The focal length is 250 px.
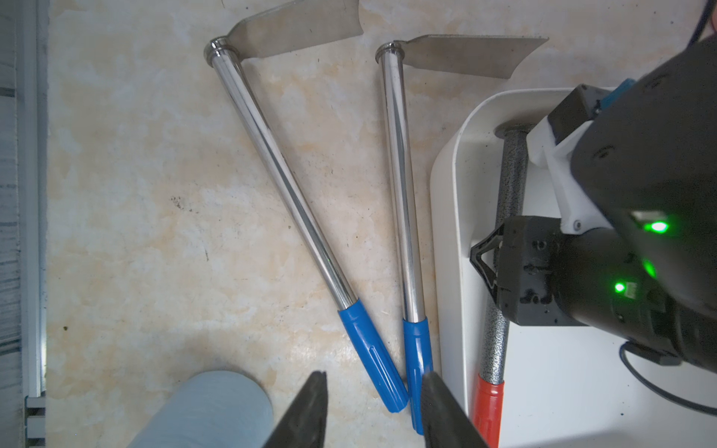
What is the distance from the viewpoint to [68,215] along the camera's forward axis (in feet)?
0.743

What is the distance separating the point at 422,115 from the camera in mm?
254

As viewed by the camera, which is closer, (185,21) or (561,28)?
(185,21)

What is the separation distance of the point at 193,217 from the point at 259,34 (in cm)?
16.3

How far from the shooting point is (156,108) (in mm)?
230

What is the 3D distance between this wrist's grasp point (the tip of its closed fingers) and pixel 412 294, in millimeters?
151

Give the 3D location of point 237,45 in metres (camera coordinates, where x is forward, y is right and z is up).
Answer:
(0.212, -0.107, 0.147)

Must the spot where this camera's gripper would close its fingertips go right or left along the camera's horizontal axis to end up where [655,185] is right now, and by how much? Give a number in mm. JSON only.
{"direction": "right", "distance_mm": 85}

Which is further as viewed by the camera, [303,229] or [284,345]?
[284,345]

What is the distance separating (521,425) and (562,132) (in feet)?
0.948

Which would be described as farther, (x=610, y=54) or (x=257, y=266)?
(x=610, y=54)

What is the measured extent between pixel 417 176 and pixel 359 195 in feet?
0.206

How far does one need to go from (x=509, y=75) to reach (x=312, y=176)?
0.223 metres

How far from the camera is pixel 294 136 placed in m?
0.243

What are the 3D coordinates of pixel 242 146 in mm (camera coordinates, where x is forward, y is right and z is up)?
(239, -115, 75)

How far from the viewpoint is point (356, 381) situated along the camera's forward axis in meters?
0.260

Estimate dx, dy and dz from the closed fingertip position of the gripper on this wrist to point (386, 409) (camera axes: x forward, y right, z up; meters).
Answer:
(0.169, 0.024, -0.126)

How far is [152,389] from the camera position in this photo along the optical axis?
0.241 meters

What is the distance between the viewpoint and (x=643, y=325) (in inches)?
4.28

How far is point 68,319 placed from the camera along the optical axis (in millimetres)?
231

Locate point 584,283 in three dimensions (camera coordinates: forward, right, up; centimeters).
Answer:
(13.4, 11.8, -2.6)

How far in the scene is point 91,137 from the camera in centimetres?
22.5

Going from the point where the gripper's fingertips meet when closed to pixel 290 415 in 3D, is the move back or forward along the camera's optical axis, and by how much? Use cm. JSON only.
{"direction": "back", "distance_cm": 2.2}

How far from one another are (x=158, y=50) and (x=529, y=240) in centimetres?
33.7

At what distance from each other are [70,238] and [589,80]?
1.752 feet
